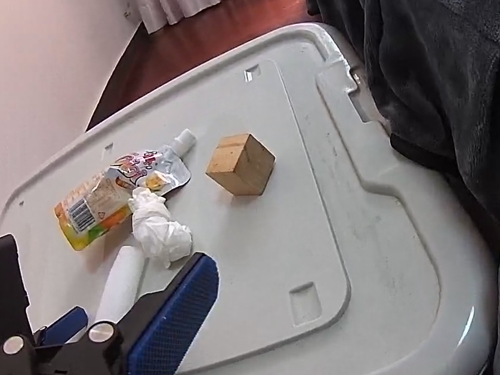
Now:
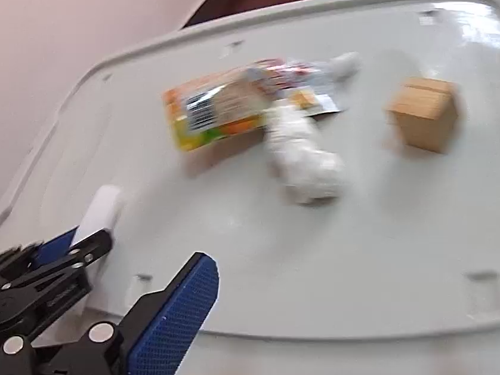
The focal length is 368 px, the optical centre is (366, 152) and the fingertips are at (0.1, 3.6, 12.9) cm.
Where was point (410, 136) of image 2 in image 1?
[232, 188]
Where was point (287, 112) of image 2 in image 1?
[143, 197]
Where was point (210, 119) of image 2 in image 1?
[90, 219]
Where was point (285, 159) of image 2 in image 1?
[140, 237]
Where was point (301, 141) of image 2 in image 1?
[151, 219]
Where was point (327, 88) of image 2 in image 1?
[173, 167]
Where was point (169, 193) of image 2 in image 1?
[81, 288]
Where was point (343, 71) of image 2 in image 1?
[183, 148]
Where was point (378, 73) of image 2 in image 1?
[210, 140]
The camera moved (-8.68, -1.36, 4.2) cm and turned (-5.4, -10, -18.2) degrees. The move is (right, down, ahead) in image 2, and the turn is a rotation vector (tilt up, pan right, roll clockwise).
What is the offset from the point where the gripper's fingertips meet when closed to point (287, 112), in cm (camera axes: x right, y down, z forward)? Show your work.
Same point in image 1: (143, 197)
Lens distortion: too large to triangulate
Depth by eye ≈ 26.4 cm
Right of the camera = (x - centre x) × depth / focal length = (287 - 366) × 26.4 / 368 = -5.7 cm
Down from the camera = (y - centre y) × depth / focal length = (112 - 152) × 26.4 / 368 = -2.9 cm
From the fingertips = (right, down, depth) - fingertips = (-5.7, -2.9, 26.4) - (0.1, 3.6, 12.9) = (-5.8, -6.5, 13.5) cm
Is that point where the fingertips would close? no
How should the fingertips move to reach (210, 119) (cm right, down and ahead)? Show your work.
Same point in image 1: (90, 219)
Lens distortion: too large to triangulate
Depth by eye ≈ 25.7 cm
Right of the camera ≈ -11.6 cm
Down from the camera ≈ -2.5 cm
From the fingertips = (right, down, depth) - fingertips = (-11.6, -2.5, 25.7) - (0.1, 3.6, 12.9) = (-11.7, -6.1, 12.8) cm
Is that point where the fingertips would close? no
